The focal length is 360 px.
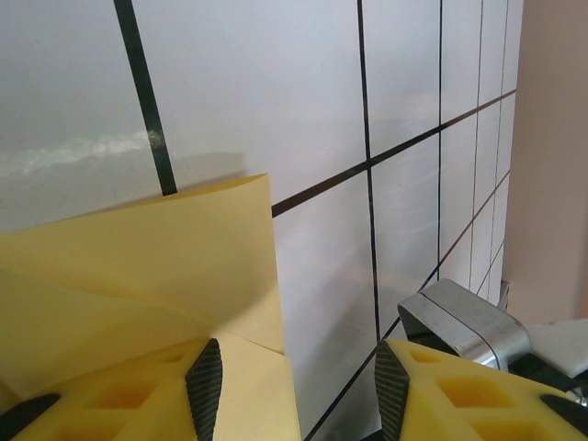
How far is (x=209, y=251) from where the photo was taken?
9.4cm

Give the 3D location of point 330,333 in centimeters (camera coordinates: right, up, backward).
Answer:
(1.6, -4.7, -15.5)

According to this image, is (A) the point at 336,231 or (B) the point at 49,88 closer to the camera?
(B) the point at 49,88

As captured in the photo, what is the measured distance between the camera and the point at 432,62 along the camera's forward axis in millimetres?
210

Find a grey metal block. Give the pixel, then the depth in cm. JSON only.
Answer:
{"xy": [464, 317], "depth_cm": 12.3}

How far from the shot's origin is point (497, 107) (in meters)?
0.37

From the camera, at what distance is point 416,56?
7.53 inches

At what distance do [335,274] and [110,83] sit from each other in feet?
0.36

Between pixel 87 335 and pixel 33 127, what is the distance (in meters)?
0.04

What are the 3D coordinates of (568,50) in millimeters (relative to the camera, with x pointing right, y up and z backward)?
(343, 214, -448)

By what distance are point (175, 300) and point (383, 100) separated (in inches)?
5.11

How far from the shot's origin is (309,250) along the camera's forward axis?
0.14 m

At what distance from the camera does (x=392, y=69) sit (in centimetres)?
17.1

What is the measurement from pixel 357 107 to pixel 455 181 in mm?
161

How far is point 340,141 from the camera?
0.14m

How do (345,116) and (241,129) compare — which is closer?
(241,129)

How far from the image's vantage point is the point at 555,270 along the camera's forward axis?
1.811 feet

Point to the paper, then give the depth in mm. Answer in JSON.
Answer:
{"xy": [139, 266], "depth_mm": 80}

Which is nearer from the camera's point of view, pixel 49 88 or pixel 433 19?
pixel 49 88
